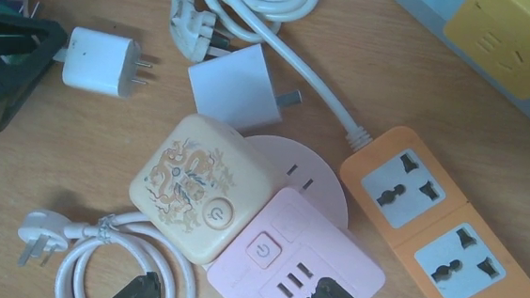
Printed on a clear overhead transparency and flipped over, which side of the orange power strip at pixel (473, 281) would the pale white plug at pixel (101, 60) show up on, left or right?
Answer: right
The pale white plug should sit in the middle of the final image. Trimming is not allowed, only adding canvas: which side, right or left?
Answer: left
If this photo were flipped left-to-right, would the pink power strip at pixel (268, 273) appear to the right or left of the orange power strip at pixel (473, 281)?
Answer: right
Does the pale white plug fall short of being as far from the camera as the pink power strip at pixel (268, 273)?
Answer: no
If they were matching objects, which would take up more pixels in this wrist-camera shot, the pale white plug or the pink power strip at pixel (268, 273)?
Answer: the pink power strip
